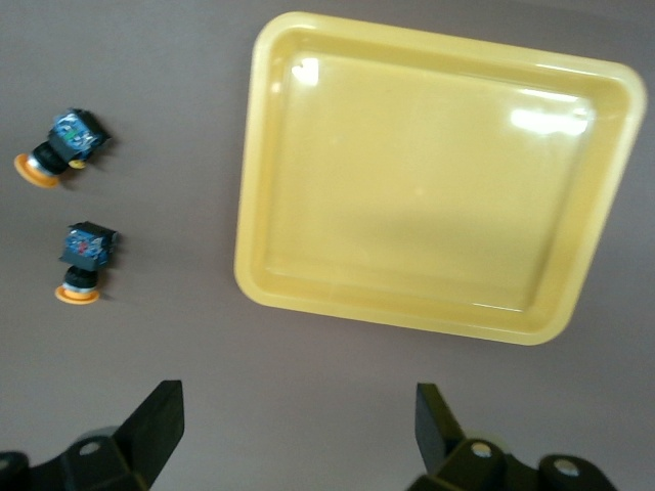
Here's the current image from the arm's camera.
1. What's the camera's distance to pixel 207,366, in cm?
About 45.2cm.
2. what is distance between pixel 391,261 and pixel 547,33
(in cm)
Straight line: 24.7cm.
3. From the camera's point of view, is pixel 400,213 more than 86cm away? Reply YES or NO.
NO
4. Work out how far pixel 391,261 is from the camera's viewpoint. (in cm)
40.7cm, roughly.
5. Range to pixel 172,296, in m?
Around 0.430m.
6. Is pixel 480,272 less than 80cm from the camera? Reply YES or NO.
YES
